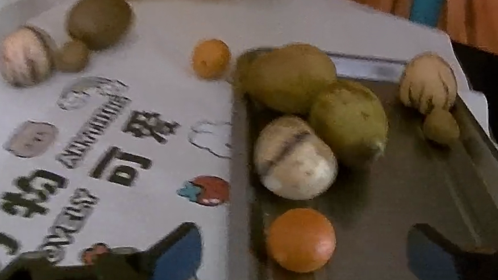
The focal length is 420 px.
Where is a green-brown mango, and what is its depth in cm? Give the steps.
Pixel: (349, 122)
Opposite edges: (324, 88), (379, 154)
Size in pixels = √((379 - 324)² + (154 - 88)²) = 86 px
True size ≈ 5.8 cm
Distance from the camera = focal length × true size / size in pixels = 420 × 5.8 / 86 = 28.3 cm
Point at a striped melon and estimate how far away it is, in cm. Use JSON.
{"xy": [27, 63], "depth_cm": 27.2}
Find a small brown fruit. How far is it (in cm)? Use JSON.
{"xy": [441, 124], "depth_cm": 32.6}
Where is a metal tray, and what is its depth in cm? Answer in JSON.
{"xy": [488, 189], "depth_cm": 29.9}
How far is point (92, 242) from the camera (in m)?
0.196
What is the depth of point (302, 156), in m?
0.235
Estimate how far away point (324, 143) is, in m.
0.250
